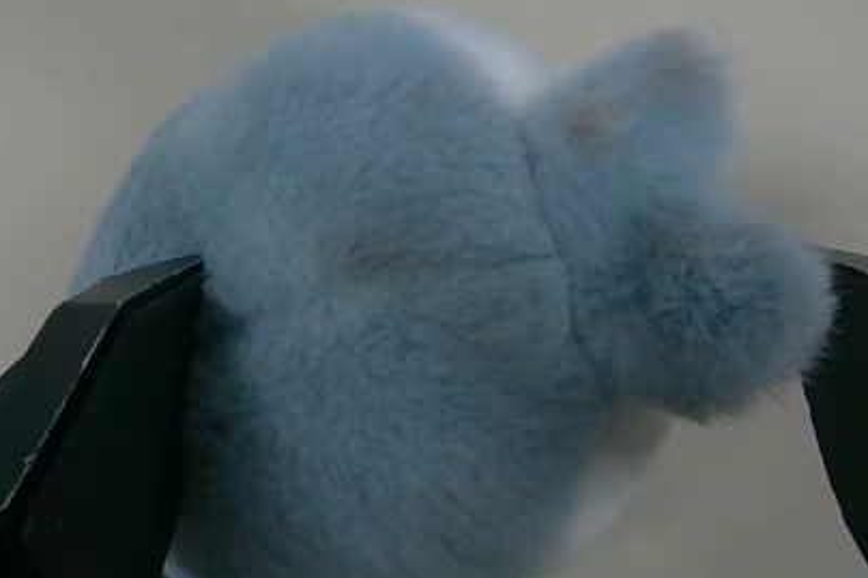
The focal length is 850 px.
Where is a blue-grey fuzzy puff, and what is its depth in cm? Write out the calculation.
Position in the image: (428, 321)
Endpoints: (186, 458), (727, 97)
Span in the image = √((727 − 186)² + (458 − 97)²) = 650 px
Actual span ≈ 6.6 cm
Distance = focal length × actual span / span in the image = 850 × 6.6 / 650 = 8.6 cm
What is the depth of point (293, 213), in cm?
8.8
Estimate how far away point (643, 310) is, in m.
0.077
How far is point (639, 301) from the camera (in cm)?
7.8
